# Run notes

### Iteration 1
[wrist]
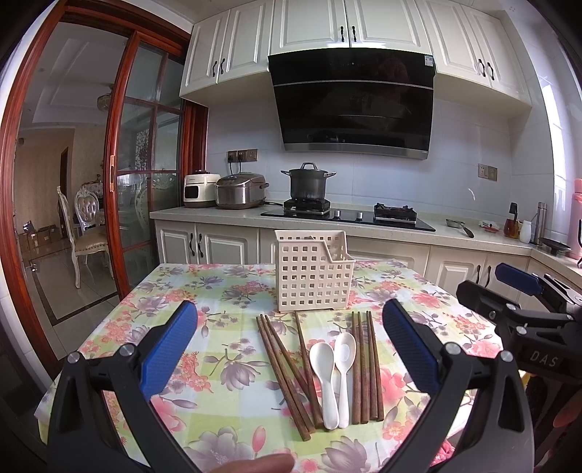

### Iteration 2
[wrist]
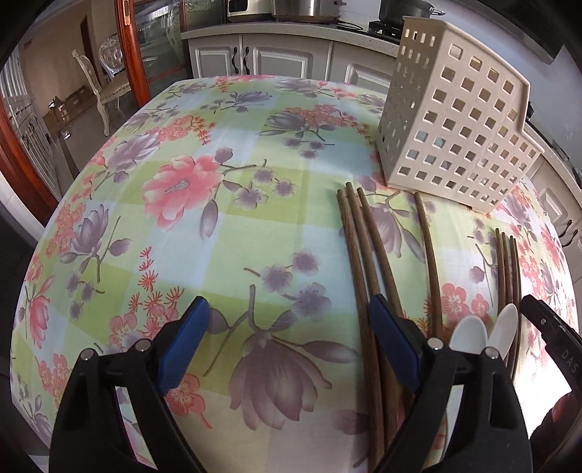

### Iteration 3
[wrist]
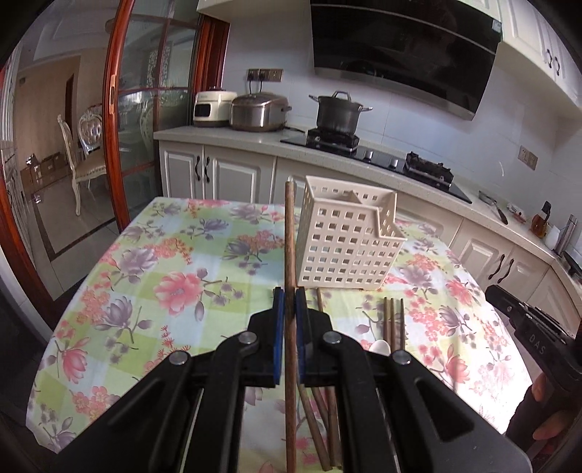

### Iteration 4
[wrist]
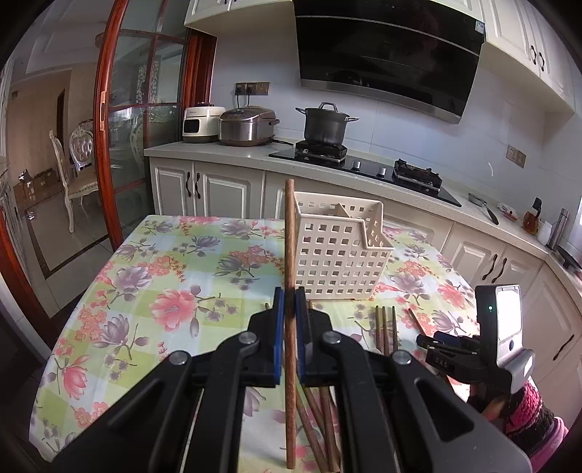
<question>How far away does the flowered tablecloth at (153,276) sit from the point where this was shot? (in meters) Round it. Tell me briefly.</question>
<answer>0.34 m, roughly.</answer>
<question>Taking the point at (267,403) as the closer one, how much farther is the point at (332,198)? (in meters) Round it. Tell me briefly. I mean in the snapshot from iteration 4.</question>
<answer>Depth difference is 0.14 m.</answer>
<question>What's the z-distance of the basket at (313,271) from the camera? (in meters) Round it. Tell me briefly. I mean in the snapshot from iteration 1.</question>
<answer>Around 0.40 m.</answer>
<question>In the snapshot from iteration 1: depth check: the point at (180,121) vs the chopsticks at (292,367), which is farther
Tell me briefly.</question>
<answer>The point at (180,121) is the farther one.</answer>
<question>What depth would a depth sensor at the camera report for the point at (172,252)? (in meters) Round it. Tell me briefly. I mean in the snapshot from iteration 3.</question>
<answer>0.36 m or so.</answer>
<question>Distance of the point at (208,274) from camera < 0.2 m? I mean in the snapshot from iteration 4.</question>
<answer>No</answer>
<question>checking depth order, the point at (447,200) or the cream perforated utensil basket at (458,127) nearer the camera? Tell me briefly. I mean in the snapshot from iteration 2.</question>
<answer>Pretty sure it's the cream perforated utensil basket at (458,127).</answer>
